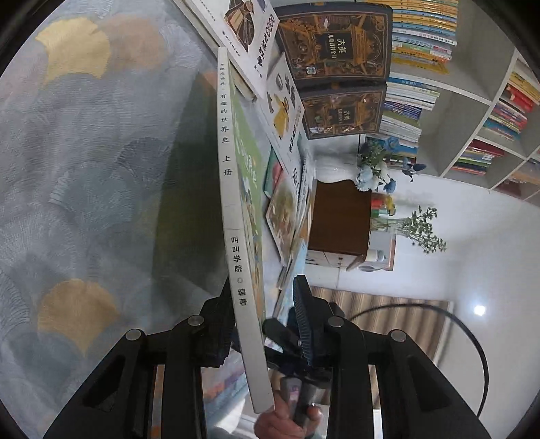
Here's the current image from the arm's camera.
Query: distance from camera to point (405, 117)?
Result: about 53.4 cm
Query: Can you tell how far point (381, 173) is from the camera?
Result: about 66.6 cm
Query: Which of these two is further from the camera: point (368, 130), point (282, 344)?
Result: point (368, 130)
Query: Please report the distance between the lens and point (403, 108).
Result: about 50.0 cm
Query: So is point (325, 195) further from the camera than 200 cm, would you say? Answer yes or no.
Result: no
